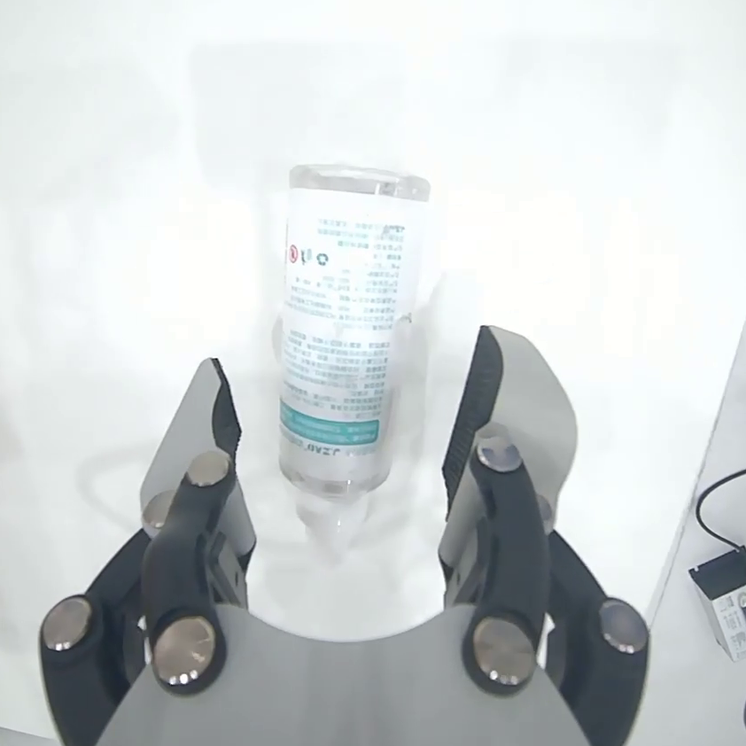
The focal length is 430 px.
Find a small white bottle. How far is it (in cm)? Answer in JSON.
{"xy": [355, 223], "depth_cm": 10.8}
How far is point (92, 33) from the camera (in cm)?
13.0
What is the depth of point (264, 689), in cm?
5.3
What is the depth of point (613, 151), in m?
0.132
